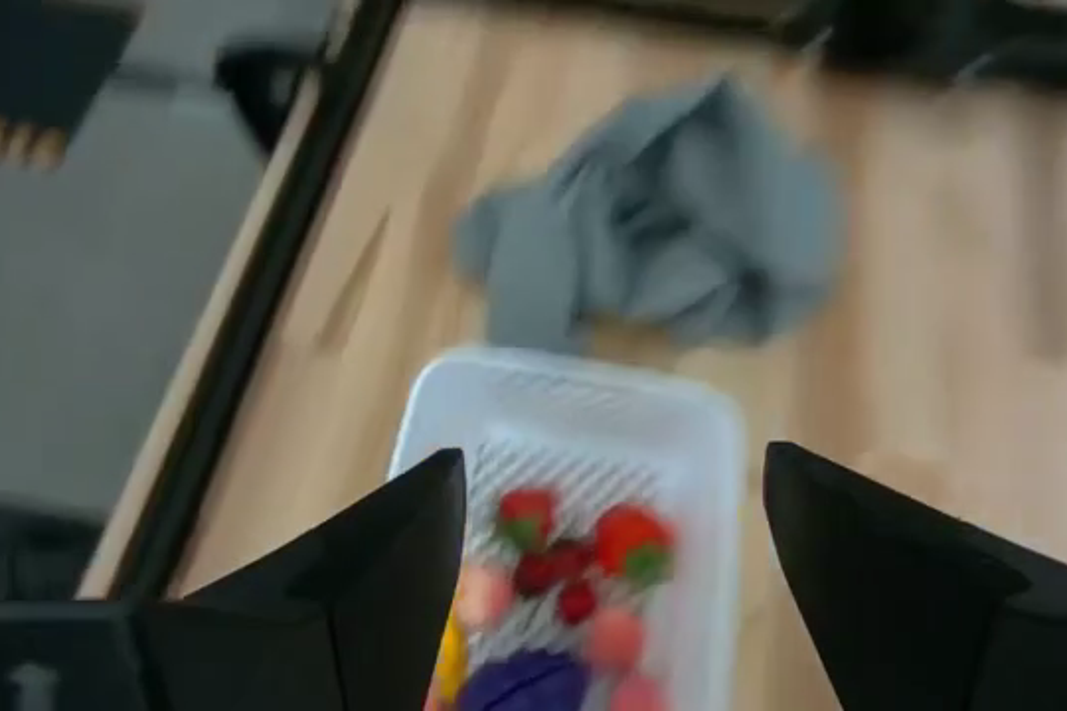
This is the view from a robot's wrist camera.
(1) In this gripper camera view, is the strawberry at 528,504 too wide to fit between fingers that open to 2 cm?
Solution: Yes
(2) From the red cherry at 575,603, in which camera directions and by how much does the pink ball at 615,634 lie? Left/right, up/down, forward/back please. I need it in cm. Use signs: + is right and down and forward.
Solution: (+1.9, +1.1, -1.2)
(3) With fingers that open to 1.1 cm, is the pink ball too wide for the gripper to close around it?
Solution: Yes
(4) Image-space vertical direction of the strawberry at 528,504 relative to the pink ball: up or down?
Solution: up
